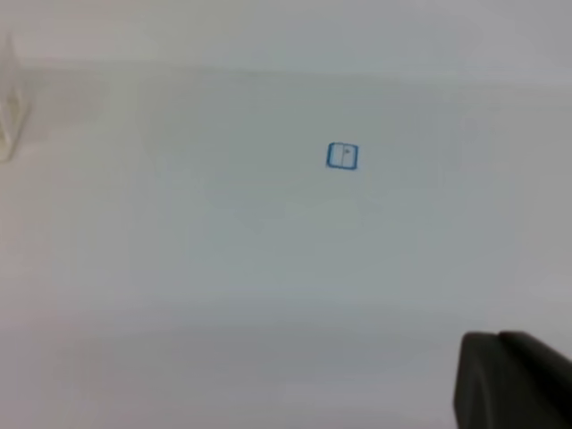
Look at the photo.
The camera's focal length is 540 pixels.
**Question:** Estimate how far from the lens the point at (92, 313) is. [centimetres]
**Answer:** Around 34.2 centimetres.

**Question:** Depth difference? the point at (313, 39) vs. the point at (42, 189). [centimetres]
**Answer:** Around 7.9 centimetres.

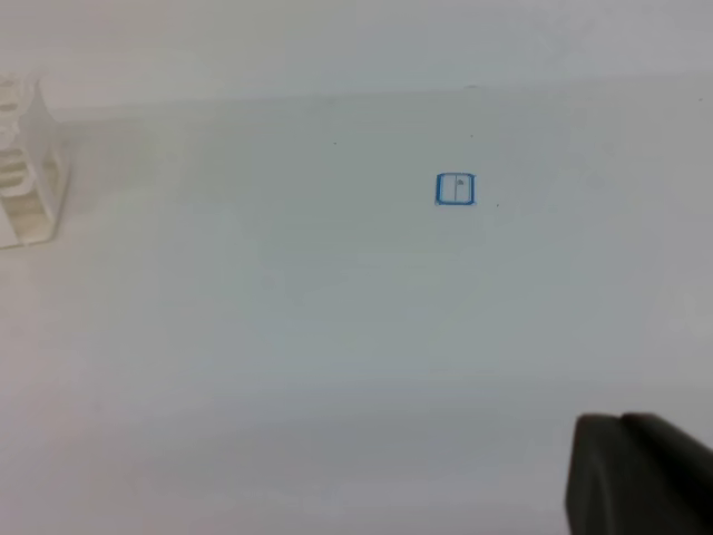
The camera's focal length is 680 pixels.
**Question:** Estimate how far from the lens the point at (612, 96) is. [centimetres]
**Answer:** Around 50.7 centimetres.

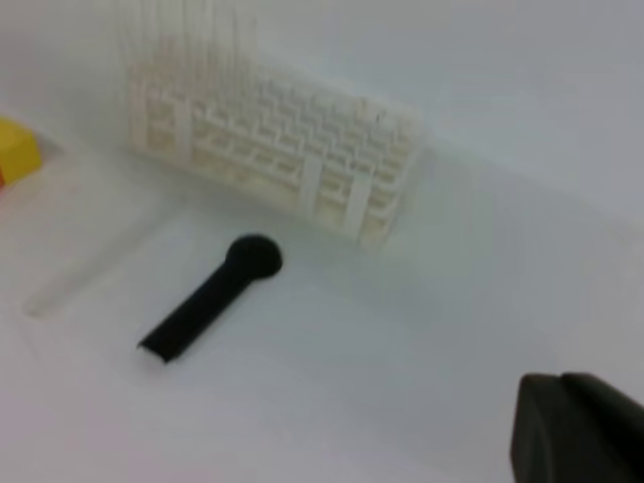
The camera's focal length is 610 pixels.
**Question:** Estimate how far from the lens the point at (209, 158) is. [centimetres]
**Answer:** Around 49.4 centimetres.

